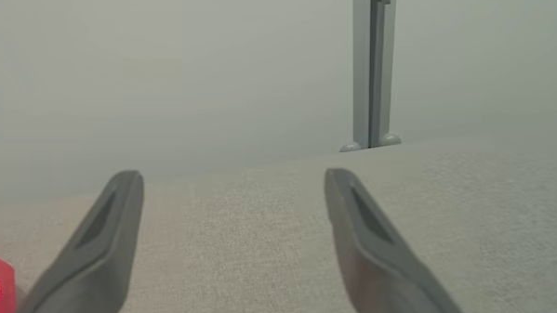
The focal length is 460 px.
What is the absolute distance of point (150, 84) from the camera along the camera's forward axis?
2.215 ft

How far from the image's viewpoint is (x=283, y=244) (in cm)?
33.2

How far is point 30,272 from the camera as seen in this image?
325 mm

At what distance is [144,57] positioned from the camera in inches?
25.86

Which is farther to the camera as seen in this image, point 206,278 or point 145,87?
point 145,87

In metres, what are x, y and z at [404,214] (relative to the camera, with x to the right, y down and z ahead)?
(0.095, 0.043, 0.356)

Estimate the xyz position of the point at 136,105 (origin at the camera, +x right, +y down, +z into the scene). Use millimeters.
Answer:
(-216, -78, 683)

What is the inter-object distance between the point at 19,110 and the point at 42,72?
6.9 cm

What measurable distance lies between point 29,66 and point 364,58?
0.507m

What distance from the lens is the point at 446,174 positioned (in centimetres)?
41.6

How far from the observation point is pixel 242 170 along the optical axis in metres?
0.470

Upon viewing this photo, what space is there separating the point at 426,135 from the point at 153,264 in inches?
24.72

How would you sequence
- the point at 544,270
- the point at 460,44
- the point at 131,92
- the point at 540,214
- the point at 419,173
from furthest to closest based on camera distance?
the point at 460,44 > the point at 131,92 > the point at 419,173 > the point at 540,214 > the point at 544,270

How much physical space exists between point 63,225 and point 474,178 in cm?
36.0

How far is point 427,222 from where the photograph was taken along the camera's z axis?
1.130ft

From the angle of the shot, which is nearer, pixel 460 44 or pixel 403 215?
pixel 403 215

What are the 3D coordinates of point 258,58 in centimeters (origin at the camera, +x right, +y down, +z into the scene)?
(-3.2, -15.0, 69.9)

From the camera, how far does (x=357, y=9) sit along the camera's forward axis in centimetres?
70.7

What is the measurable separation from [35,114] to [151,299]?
48.0 centimetres

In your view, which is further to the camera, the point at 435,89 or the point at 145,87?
the point at 435,89

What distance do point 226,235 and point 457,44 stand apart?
592 millimetres

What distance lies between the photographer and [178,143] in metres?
0.724

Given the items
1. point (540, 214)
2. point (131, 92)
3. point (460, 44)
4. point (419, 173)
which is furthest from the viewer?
point (460, 44)
